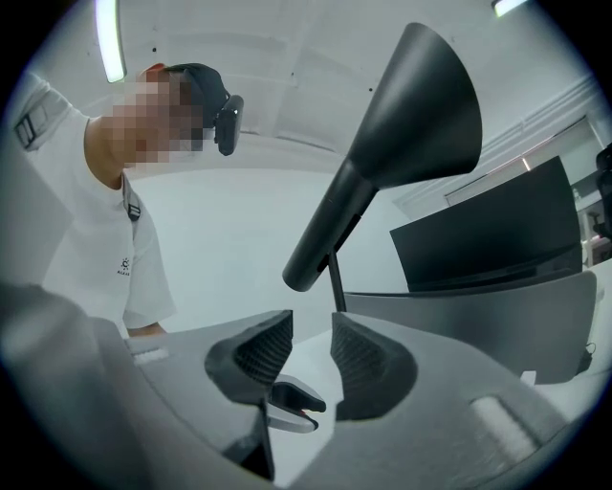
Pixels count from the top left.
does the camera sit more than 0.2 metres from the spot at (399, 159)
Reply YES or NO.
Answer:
NO
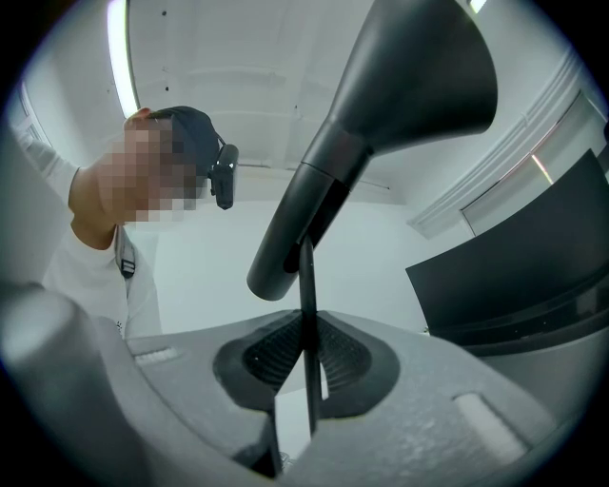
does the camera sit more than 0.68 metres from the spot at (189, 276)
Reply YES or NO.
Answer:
YES
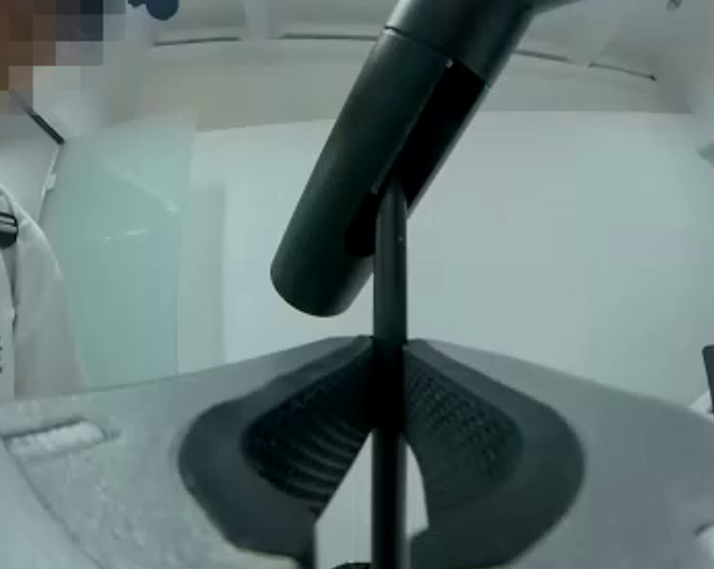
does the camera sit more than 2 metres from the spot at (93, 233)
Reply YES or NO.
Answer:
NO
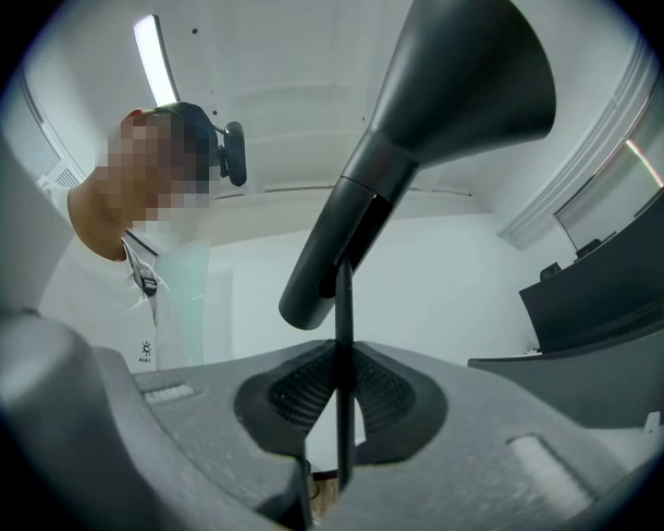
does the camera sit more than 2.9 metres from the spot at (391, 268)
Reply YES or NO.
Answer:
NO
